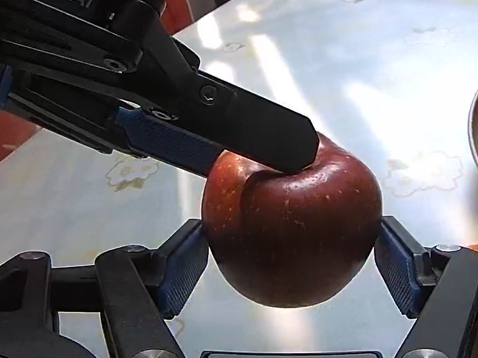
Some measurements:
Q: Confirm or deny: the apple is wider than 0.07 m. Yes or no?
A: No.
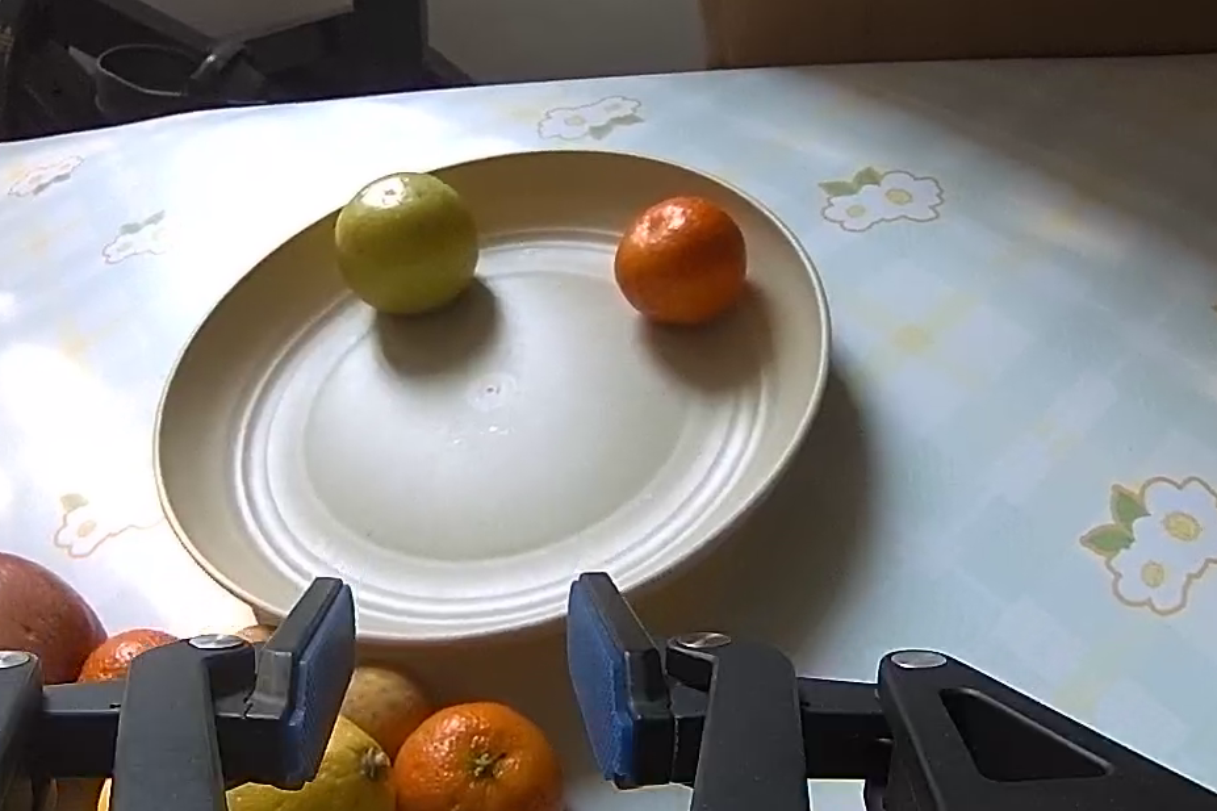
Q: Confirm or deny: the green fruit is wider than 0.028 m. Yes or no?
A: Yes.
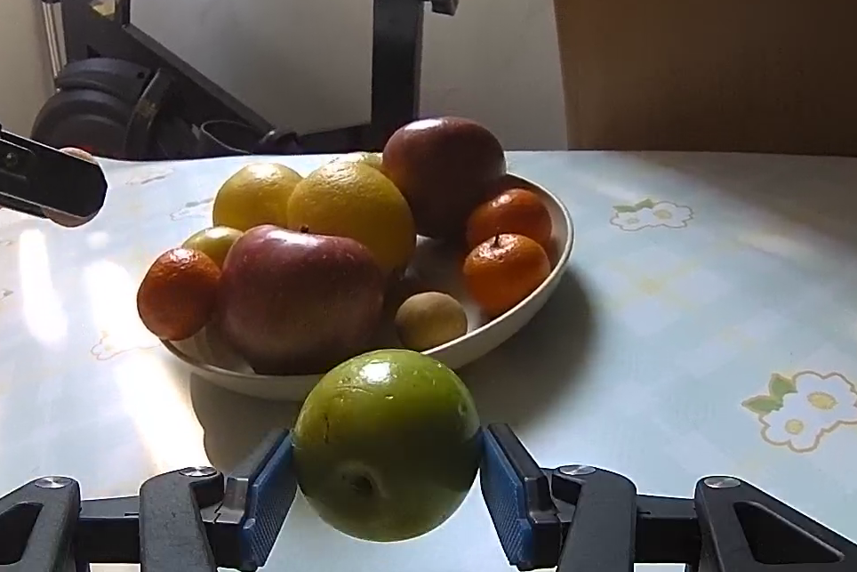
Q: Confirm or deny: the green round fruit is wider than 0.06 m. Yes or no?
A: No.
